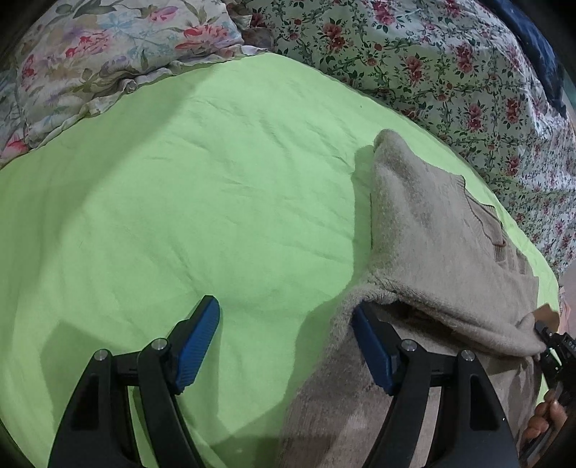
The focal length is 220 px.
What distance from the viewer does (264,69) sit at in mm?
235

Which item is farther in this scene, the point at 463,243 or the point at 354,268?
the point at 463,243

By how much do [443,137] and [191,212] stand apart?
427mm

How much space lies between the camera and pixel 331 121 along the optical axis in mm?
222

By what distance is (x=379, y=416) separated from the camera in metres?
0.10

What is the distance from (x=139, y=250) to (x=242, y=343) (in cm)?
7.9

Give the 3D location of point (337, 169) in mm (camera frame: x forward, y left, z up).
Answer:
(196, -49, 68)

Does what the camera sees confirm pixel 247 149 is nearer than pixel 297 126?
Yes

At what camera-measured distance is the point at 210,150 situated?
16.4 centimetres

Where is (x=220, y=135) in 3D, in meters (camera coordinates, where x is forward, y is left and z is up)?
(0.174, 0.056, 0.093)

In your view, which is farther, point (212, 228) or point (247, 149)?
point (247, 149)

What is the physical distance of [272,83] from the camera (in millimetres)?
225

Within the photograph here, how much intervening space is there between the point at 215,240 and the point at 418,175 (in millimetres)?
187

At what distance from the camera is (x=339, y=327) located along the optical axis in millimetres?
106

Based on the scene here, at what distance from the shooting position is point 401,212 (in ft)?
0.49

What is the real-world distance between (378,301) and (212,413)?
0.354 feet

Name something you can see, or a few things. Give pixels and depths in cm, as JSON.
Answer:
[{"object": "green sheet", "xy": [180, 202], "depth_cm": 13.4}]

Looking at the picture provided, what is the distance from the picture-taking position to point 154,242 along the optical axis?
11.6 cm
